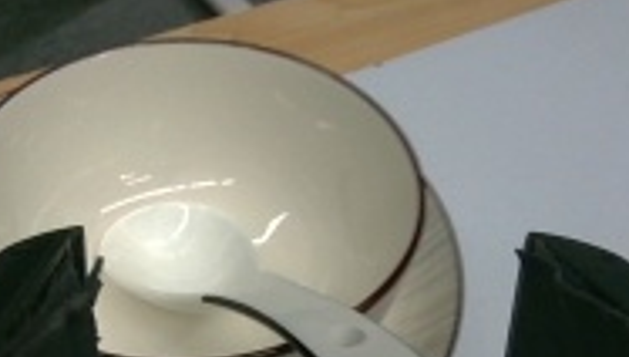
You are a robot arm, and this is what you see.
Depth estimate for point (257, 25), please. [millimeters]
The camera is 405 millimeters from point (257, 25).
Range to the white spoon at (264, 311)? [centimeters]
Approximately 15.4 centimeters.
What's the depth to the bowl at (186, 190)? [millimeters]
I'd estimate 226 millimeters.
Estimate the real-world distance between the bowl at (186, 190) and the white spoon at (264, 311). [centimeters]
8.1 centimeters or so.
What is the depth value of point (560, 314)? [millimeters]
Point (560, 314) sits about 92 millimeters away.
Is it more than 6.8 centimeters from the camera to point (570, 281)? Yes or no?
Yes.
